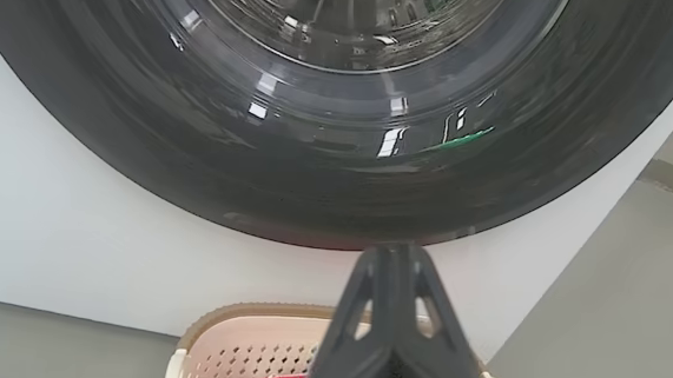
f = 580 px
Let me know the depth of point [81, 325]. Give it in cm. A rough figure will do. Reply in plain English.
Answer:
Looking through the camera, point [81, 325] is about 59 centimetres away.
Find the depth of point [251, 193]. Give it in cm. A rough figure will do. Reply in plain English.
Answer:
Relative to the camera, point [251, 193] sits at a depth of 45 centimetres.
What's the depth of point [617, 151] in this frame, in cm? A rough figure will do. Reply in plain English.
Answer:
Point [617, 151] appears at a camera distance of 41 centimetres.
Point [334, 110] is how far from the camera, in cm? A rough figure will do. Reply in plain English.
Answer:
Point [334, 110] has a depth from the camera of 46 centimetres.
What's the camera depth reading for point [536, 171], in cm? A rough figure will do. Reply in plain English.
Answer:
From the viewpoint of this photo, point [536, 171] is 43 centimetres away.
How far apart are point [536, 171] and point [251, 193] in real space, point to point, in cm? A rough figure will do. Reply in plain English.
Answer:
The actual distance between point [536, 171] and point [251, 193] is close to 22 centimetres.
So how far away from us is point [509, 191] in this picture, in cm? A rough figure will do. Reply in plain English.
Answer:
In camera coordinates, point [509, 191] has a depth of 44 centimetres.
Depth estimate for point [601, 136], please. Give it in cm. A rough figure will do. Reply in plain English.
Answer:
The distance from the camera to point [601, 136] is 41 centimetres.
